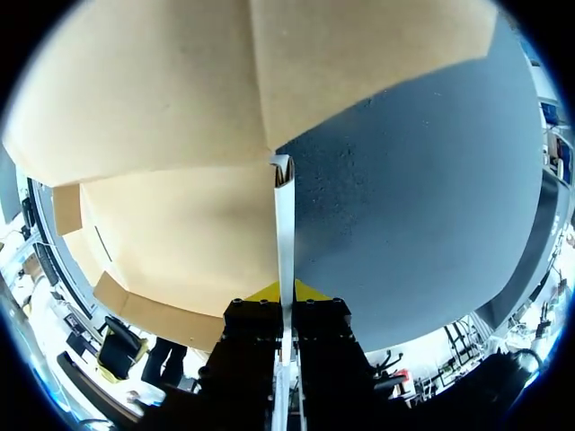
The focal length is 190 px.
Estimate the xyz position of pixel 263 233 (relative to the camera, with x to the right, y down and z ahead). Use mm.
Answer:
(-13, 9, 98)

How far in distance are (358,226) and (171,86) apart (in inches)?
6.26

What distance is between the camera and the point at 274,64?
0.075m

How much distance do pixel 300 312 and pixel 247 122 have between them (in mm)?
95

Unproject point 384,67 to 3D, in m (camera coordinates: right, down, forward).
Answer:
(0.062, -0.097, 0.084)

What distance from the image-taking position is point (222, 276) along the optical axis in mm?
113

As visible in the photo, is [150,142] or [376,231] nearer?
[150,142]

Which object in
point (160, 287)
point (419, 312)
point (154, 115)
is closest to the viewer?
point (154, 115)

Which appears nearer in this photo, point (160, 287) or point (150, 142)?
point (150, 142)

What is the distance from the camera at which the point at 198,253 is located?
10.8 cm

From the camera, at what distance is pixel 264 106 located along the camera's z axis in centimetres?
8.6

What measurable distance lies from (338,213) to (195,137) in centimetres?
10.3

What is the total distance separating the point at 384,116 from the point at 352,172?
46 millimetres

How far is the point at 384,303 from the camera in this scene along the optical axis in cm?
16.6

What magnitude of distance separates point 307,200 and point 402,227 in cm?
8.0

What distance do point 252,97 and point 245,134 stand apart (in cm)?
2.1

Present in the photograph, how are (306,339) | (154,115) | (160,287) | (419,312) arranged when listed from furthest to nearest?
(419,312) → (160,287) → (154,115) → (306,339)

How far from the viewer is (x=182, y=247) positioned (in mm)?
107

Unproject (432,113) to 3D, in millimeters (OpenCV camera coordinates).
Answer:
(105, -75, 94)

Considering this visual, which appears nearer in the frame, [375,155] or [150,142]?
[150,142]

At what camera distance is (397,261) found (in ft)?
0.472

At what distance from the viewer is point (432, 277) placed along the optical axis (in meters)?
0.152

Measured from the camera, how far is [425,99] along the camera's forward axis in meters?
0.090
